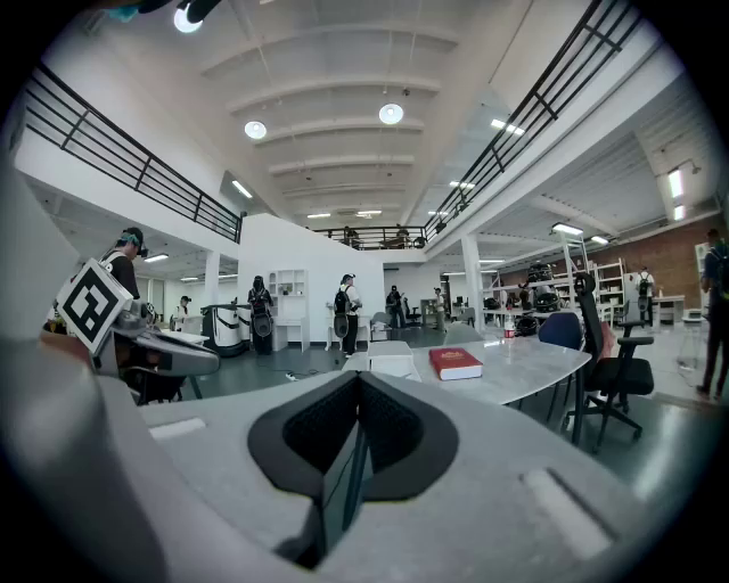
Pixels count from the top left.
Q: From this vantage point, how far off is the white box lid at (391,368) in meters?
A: 0.7 m
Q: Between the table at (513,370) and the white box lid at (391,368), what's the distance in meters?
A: 0.5 m
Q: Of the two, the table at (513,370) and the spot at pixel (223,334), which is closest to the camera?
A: The table at (513,370)
